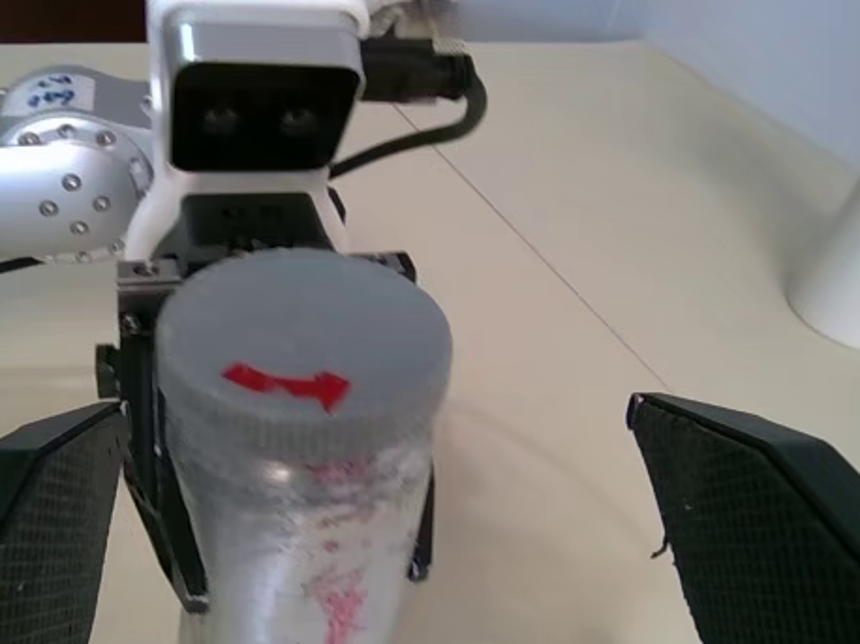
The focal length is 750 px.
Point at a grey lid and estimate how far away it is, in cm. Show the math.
Location: (297, 355)
Endpoints: (156, 354), (449, 354)
Apparent size = 449 − 156 = 293 px
True size ≈ 4.1 cm
Depth = focal length × true size ÷ apparent size = 750 × 4.1 ÷ 293 = 10.5 cm
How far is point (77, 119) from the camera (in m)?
0.220
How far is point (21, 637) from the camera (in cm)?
6.8
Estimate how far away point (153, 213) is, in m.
0.185
